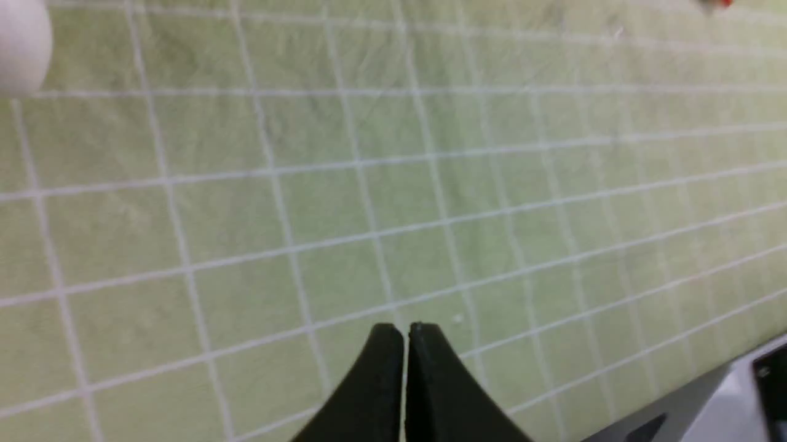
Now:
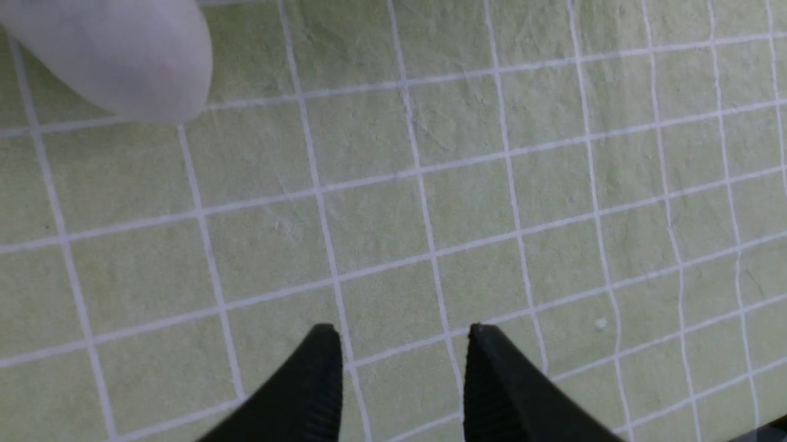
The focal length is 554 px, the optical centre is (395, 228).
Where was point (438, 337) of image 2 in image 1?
[300, 329]
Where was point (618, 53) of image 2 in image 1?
[451, 89]
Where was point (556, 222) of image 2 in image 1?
[407, 226]
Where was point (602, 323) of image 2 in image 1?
[459, 319]
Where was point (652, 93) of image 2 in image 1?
[482, 121]
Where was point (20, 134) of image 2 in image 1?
out of view
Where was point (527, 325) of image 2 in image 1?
[387, 322]
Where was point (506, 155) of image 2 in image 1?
[357, 164]
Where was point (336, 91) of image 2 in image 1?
[189, 93]
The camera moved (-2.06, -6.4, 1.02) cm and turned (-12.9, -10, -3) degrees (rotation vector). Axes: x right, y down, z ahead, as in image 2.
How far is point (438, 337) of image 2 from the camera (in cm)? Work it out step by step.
In image 1: (300, 329)
Lens distortion: small
Without the rotation = (300, 329) rotated by (12.9, 10, 3) degrees = (397, 200)
Shift in y = 200 - 337 = -137 px
Pixels from centre = 200 - 228 = -28 px
Depth = (focal length * move down - pixels from centre * move ahead) / shift = (554 * (-6.4) - (-28) * 1.02) / (-137) = (-3545.6 - (-28.56)) / (-137) = -3517.04 / (-137) = 25.7 cm
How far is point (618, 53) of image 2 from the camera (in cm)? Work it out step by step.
In image 1: (451, 89)
Lens distortion: small
Without the rotation = (451, 89) rotated by (12.9, 10, 3) degrees = (573, -56)
Shift in y = -56 - 53 = -109 px
Pixels from centre = -56 - 228 = -284 px
Depth = (focal length * move down - pixels from centre * move ahead) / shift = (554 * (-6.4) - (-284) * 1.02) / (-109) = (-3545.6 - (-289.68)) / (-109) = -3255.92 / (-109) = 29.9 cm
